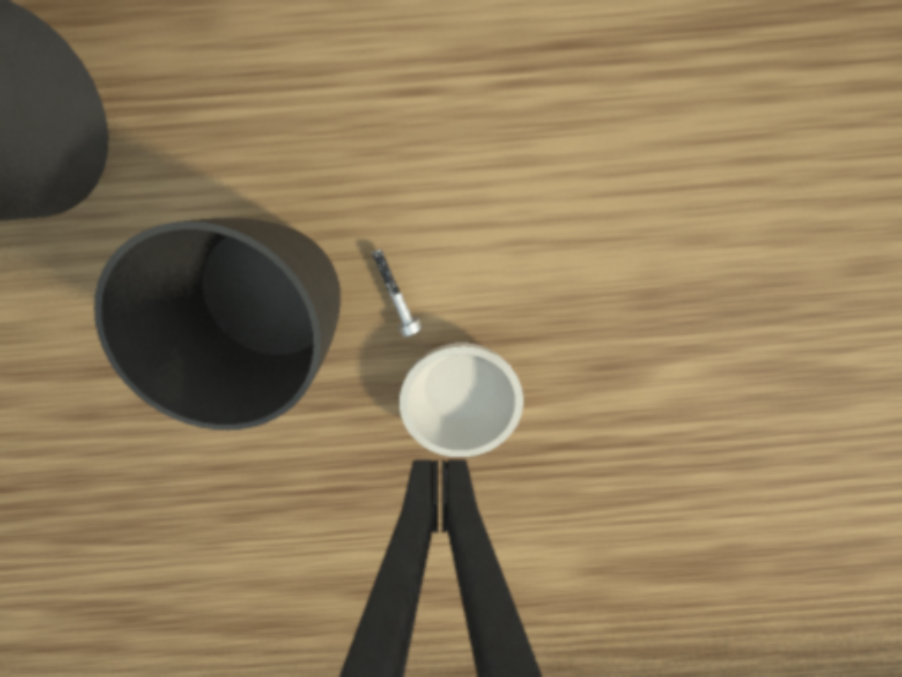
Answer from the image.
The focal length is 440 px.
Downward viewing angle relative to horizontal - 70 deg
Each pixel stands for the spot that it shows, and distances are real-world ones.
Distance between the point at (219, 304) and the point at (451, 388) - 0.104 metres
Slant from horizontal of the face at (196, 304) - 80 deg
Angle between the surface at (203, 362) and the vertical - 6 deg
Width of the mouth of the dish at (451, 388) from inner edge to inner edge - 0.045 metres
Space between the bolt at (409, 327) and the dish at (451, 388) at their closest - 0.010 metres
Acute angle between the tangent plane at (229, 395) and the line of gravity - 3 deg
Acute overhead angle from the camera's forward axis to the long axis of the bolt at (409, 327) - 17 deg
